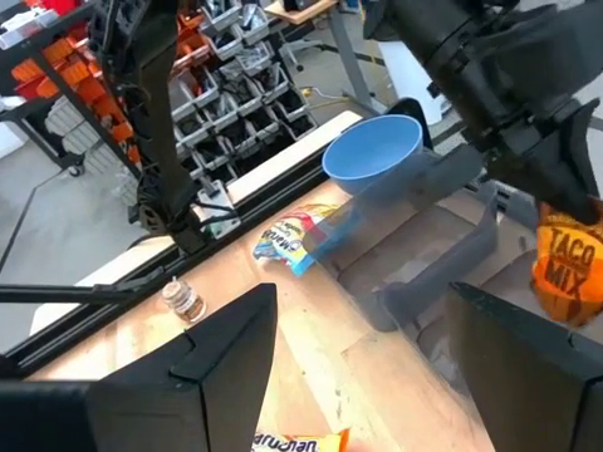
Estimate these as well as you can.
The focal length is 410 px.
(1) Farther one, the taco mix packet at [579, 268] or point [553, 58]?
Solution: taco mix packet at [579, 268]
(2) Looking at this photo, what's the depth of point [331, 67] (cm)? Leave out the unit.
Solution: 341.0
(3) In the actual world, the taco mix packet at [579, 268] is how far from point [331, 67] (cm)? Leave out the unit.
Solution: 340.8
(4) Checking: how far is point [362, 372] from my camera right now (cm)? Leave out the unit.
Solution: 41.6
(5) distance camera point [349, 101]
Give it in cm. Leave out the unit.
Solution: 279.9
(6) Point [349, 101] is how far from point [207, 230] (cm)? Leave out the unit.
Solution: 232.9
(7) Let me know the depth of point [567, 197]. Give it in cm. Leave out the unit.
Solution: 26.2
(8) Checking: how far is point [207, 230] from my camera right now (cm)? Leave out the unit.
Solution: 69.7
